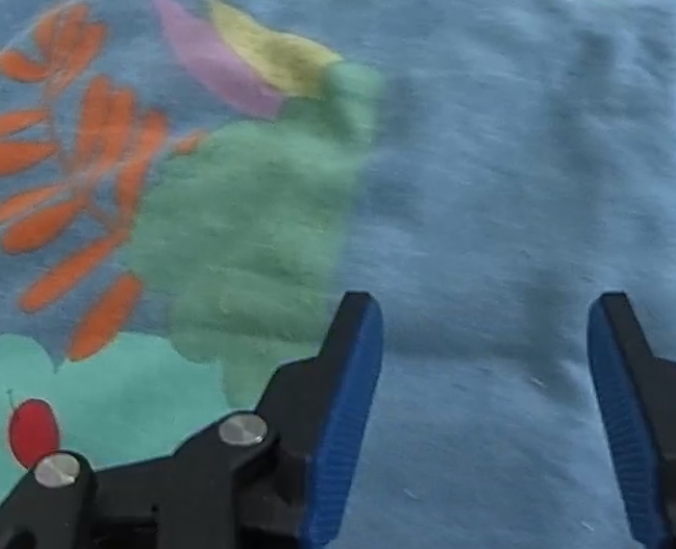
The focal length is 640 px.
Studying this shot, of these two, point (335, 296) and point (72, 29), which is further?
point (72, 29)

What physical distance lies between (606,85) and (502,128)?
3.8cm

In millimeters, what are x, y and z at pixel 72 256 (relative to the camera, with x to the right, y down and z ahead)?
(-91, -2, 206)

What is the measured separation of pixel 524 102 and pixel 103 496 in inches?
6.53

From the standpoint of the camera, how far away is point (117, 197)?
20.9 cm

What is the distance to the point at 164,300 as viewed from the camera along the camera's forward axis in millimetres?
194

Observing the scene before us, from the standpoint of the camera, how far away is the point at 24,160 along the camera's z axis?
22.3cm

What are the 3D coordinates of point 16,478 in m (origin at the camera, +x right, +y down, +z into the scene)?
(-0.107, 0.070, 0.184)

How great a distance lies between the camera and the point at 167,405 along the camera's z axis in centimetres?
18.2

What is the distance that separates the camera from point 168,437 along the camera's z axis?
0.178 meters

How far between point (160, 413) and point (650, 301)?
14.3 centimetres

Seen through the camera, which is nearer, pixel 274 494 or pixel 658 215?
pixel 274 494

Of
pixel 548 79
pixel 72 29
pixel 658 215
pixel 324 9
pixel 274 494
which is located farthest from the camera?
pixel 72 29

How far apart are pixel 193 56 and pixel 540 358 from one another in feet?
0.516

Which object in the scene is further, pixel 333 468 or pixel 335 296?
pixel 335 296

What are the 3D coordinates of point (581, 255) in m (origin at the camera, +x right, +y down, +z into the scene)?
(0.068, -0.004, 0.171)

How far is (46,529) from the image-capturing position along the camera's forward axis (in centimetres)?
7.1

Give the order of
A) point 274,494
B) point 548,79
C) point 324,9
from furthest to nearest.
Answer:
1. point 324,9
2. point 548,79
3. point 274,494

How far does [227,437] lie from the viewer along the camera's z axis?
0.284 ft

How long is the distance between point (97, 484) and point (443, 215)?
129mm

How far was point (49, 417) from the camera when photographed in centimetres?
18.9

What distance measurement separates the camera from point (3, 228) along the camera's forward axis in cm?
21.5

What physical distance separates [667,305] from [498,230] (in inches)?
2.09
